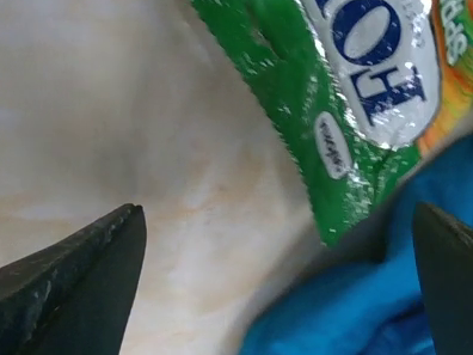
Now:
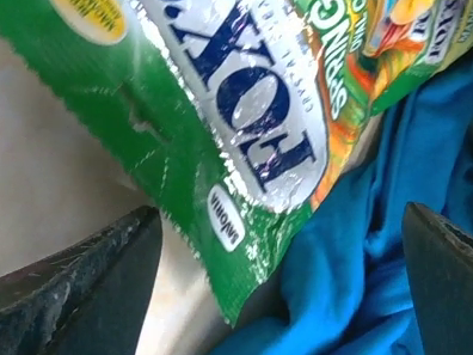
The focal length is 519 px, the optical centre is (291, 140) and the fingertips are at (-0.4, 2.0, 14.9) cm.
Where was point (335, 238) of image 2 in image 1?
[446, 192]
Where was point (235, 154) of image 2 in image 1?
[345, 83]
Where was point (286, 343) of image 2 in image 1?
[373, 289]
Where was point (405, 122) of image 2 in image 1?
out of view
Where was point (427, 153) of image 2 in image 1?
out of view
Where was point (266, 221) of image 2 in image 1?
[372, 155]
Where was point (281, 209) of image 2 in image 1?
[387, 146]
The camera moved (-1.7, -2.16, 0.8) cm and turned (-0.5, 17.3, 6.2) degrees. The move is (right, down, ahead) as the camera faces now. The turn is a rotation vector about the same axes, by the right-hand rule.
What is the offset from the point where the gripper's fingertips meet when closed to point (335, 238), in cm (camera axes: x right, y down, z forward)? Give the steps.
Same point in image 1: (446, 192)
Lens distortion: small
Without the rotation = (446, 192) rotated by (0.5, -17.3, -6.2) degrees = (289, 177)
Disparity in y = 177 - 238 = -61 px
Pixels from centre = 177 - 140 = 37 px
Depth = (focal length · move down - pixels from centre · move ahead) / disparity = (519 · (-2.16) - 37 · 0.8) / (-61) = (-1121.04 - 29.6) / (-61) = -1150.64 / (-61) = 18.9 cm
Right of the camera = (x - centre x) · depth / focal length = (335 - 291) · 18.9 / 519 = 1.6 cm
Down from the camera = (y - centre y) · depth / focal length = (238 - 140) · 18.9 / 519 = 3.6 cm
From the fingertips = (right, down, depth) - fingertips = (1.6, 3.6, 18.9) - (-0.4, 2.0, 14.9) = (2.0, 1.6, 4.0) cm
Between the fingers? no
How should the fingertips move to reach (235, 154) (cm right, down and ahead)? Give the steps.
Same point in image 1: (345, 83)
Lens distortion: small
Without the rotation = (345, 83) rotated by (0.5, -17.3, -6.2) degrees = (180, 80)
Disparity in y = 80 - 154 = -74 px
Pixels from centre = 80 - 140 = -60 px
Depth = (focal length · move down - pixels from centre · move ahead) / disparity = (519 · (-2.16) - (-60) · 0.8) / (-74) = (-1121.04 - (-48)) / (-74) = -1073.04 / (-74) = 14.5 cm
Right of the camera = (x - centre x) · depth / focal length = (235 - 291) · 14.5 / 519 = -1.6 cm
Down from the camera = (y - centre y) · depth / focal length = (154 - 140) · 14.5 / 519 = 0.4 cm
From the fingertips = (right, down, depth) - fingertips = (-1.6, 0.4, 14.5) - (-0.4, 2.0, 14.9) = (-1.2, -1.6, -0.4) cm
Between the fingers? maybe
